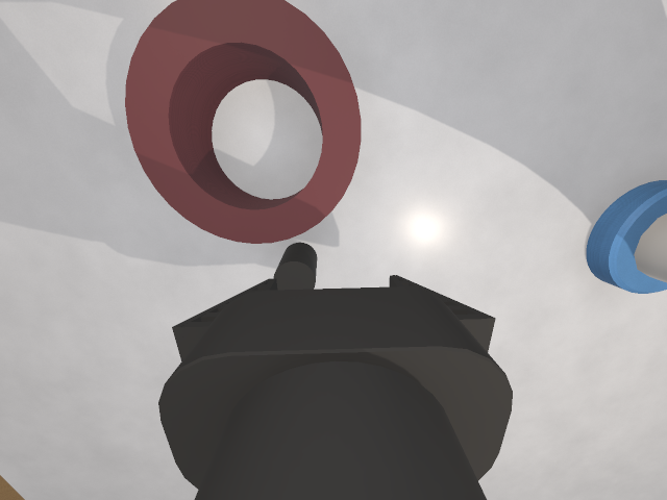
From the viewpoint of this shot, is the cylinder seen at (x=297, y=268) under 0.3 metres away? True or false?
True
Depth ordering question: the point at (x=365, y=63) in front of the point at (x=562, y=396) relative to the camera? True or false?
True
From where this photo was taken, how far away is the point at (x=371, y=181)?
~0.177 metres
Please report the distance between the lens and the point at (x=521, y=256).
~0.202 metres
